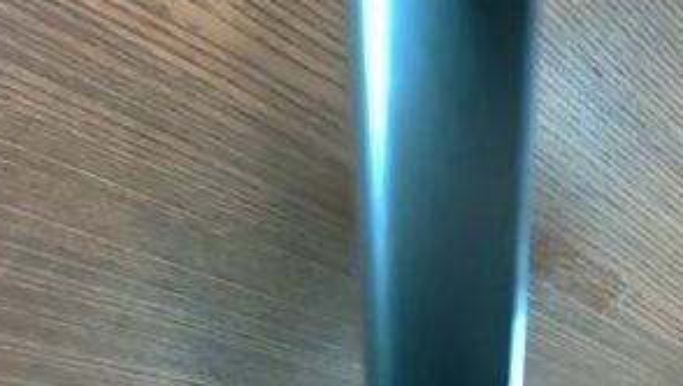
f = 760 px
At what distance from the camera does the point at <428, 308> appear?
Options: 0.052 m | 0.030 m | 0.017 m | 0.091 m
0.052 m
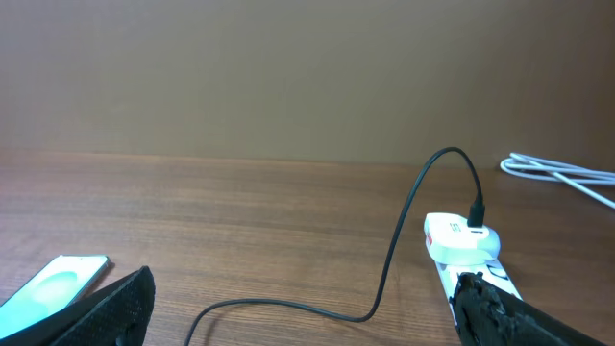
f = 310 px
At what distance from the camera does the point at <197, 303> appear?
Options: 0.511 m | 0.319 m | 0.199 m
0.319 m
